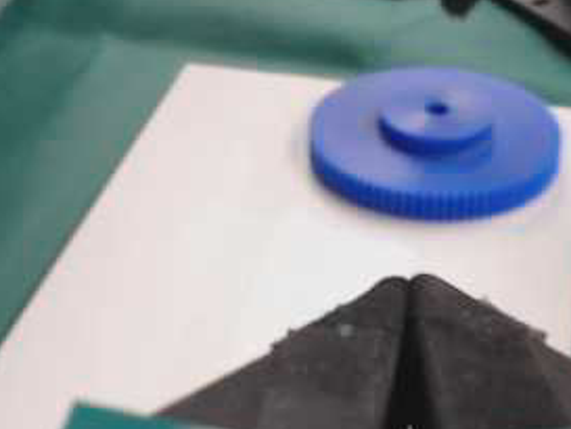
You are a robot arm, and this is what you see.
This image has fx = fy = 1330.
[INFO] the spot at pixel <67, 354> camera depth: 45.2 cm
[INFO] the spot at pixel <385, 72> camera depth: 58.8 cm
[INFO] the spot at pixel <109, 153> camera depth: 56.9 cm
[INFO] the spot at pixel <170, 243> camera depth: 50.9 cm
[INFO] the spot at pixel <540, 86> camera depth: 60.9 cm
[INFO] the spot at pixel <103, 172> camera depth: 55.7 cm
